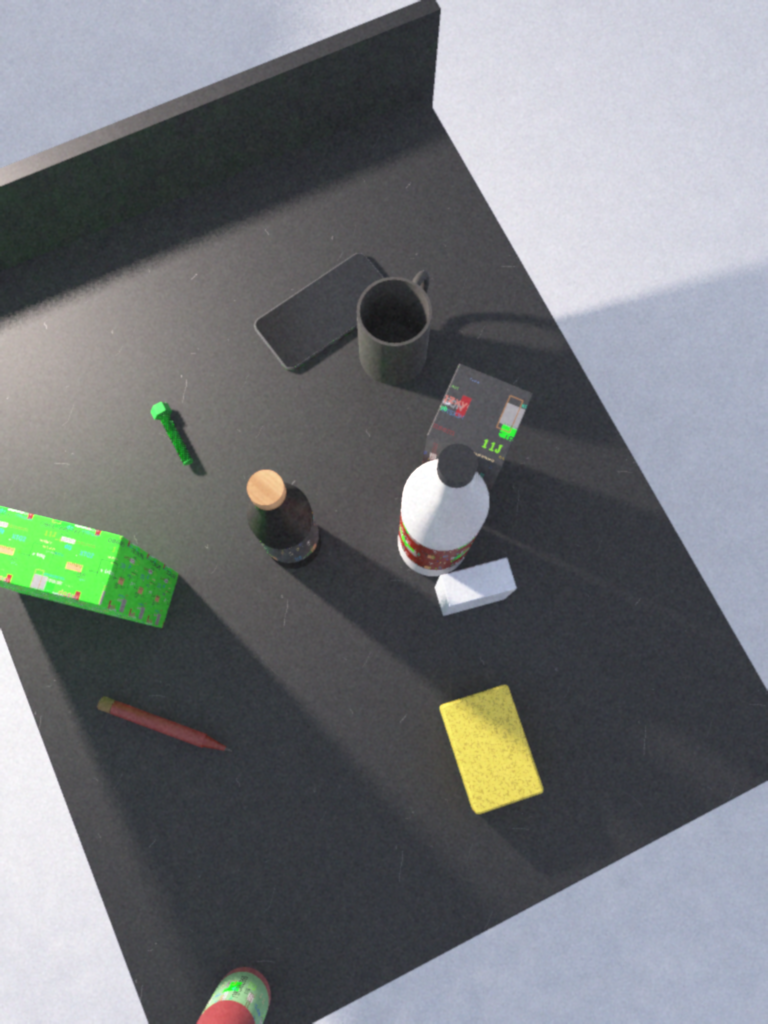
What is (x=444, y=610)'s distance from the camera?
863 millimetres

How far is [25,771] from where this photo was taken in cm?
166.9

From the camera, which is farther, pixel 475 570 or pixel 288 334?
pixel 288 334

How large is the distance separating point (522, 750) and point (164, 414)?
526 millimetres

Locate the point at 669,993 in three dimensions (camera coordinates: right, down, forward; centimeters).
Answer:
(54.4, 91.8, 158.1)

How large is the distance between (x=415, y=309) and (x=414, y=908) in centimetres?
62.2

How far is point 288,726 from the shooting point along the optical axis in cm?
86.3

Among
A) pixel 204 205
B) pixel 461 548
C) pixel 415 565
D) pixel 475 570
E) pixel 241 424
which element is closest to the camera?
pixel 461 548

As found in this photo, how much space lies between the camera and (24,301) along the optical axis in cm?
97.2

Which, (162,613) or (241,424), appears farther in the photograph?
(241,424)

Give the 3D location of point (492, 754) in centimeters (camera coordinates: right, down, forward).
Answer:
(10.8, 24.1, 82.3)

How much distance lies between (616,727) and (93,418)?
664 millimetres

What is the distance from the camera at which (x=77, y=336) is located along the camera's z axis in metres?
0.962

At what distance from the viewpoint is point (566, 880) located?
82.9 centimetres

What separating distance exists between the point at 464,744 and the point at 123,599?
0.358 m

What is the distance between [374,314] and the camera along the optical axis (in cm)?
92.6

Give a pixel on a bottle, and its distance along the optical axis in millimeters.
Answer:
(282, 520), 734 millimeters

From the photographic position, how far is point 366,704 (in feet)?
2.847
